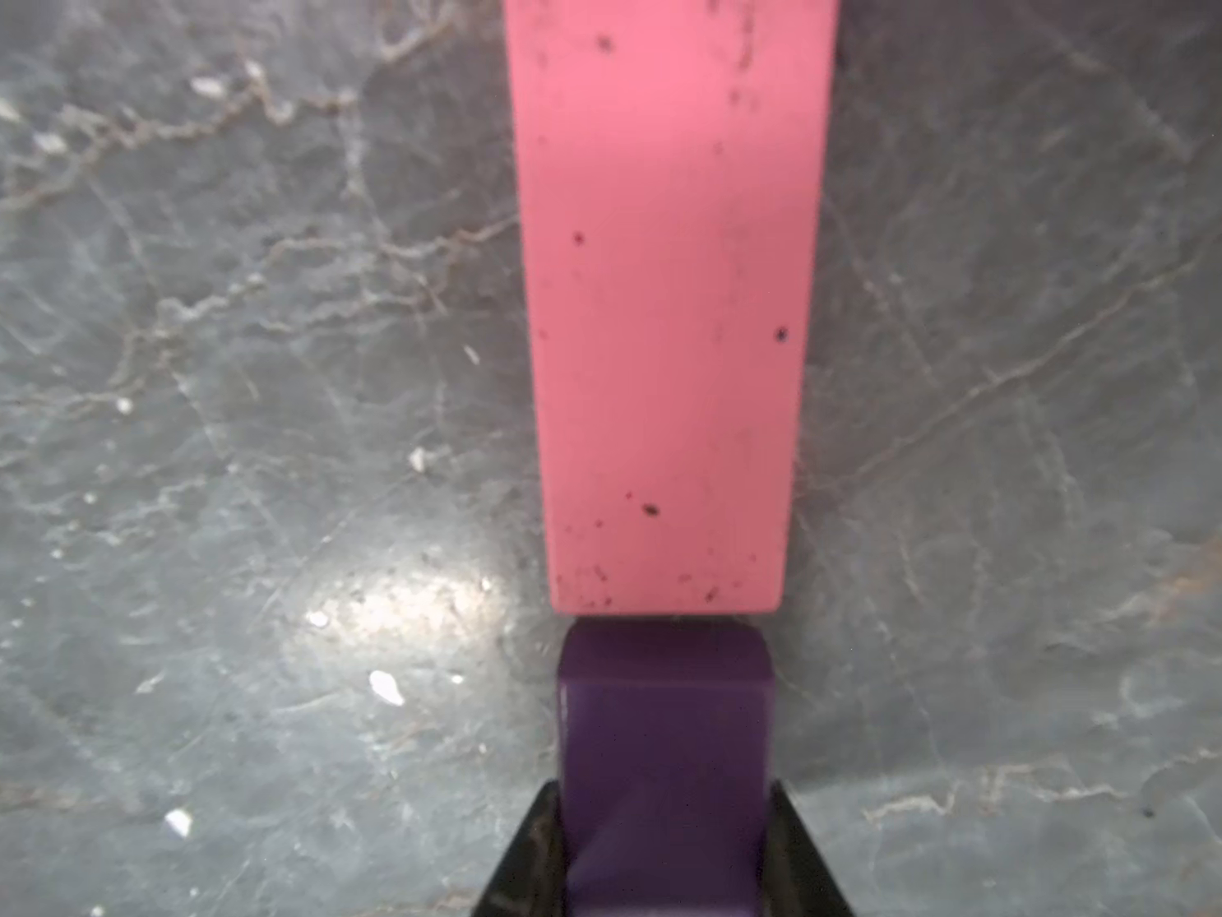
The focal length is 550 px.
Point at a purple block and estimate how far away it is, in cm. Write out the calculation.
Location: (677, 913)
Endpoints: (561, 803), (766, 803)
Size in the image = 766 - 561 = 205 px
Actual size ≈ 2.9 cm
Distance = focal length · actual size / size in the image = 550 · 2.9 / 205 = 7.8 cm
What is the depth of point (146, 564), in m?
0.082
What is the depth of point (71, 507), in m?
0.078
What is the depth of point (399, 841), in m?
0.104
